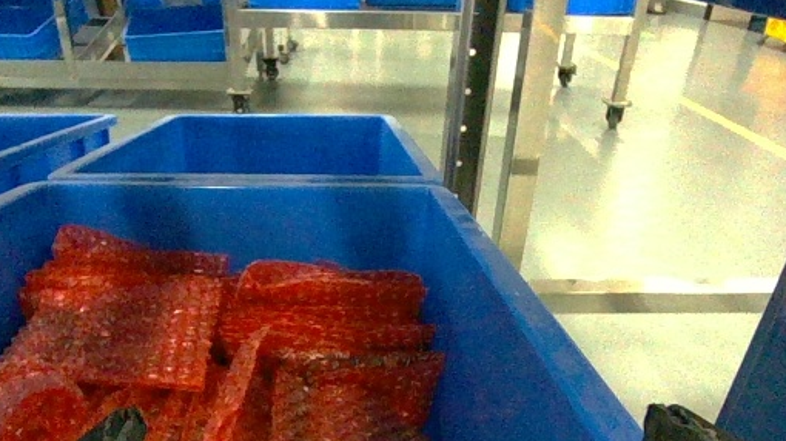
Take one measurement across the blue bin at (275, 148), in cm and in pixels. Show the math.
Real size: about 34.7 cm
Edges: (105, 147), (420, 149)
Apparent size = sqrt((420 - 105)^2 + (149 - 147)^2) = 315 px
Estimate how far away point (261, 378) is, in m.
0.390
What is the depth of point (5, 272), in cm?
43.6
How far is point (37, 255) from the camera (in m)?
0.481
